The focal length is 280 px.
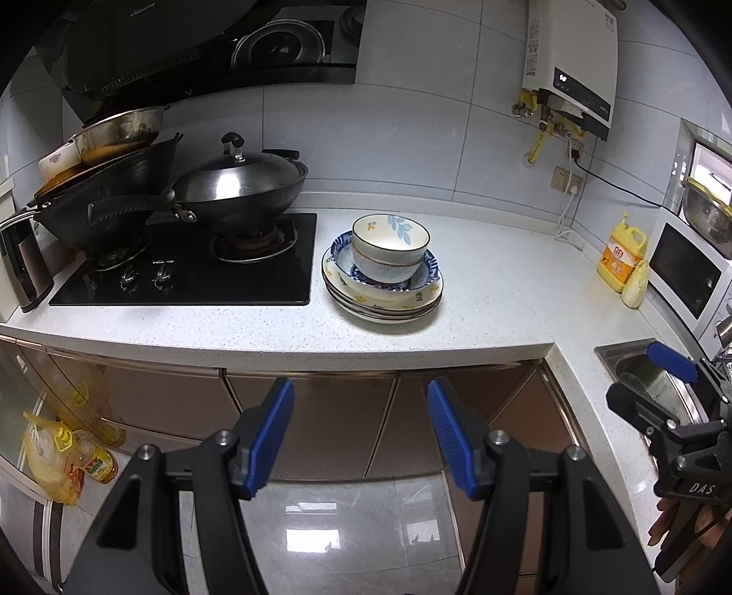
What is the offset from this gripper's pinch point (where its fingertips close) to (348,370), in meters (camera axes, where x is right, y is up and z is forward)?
(-0.022, -0.059, 0.280)

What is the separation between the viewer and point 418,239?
1.403 feet

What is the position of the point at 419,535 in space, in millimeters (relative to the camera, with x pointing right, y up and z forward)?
(202, -830, 763)

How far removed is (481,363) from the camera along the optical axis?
0.44 meters

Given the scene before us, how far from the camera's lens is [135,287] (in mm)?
430

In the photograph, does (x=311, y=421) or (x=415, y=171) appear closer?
(x=311, y=421)

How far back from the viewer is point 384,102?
618 mm

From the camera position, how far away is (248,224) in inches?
18.47

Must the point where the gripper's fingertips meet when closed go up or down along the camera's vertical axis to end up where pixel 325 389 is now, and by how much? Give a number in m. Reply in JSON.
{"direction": "down", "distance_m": 0.099}

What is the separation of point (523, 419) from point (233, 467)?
2.027 feet

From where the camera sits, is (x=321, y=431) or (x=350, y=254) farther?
(x=321, y=431)

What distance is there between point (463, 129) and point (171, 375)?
943mm

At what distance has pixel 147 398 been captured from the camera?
0.44 metres

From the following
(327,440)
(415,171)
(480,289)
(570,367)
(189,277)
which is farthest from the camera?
(415,171)

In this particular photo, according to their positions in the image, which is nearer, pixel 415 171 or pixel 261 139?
pixel 261 139

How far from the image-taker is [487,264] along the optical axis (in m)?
0.62

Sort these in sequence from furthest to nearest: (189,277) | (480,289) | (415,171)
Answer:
(415,171), (480,289), (189,277)

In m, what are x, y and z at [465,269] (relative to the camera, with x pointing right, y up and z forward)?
(0.223, 0.084, 0.589)

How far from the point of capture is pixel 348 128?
2.165 ft

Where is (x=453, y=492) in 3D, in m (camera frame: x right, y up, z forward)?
(0.326, -0.671, 0.824)

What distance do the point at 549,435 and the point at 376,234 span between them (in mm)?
498

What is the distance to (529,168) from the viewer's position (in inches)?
29.73

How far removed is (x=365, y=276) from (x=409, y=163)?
0.51 meters

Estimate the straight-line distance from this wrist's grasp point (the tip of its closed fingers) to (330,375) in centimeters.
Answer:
30.5

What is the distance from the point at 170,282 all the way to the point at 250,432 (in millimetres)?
517

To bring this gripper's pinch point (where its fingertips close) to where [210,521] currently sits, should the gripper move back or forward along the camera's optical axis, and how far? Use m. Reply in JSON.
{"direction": "back", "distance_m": 0.089}

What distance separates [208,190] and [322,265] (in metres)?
0.25
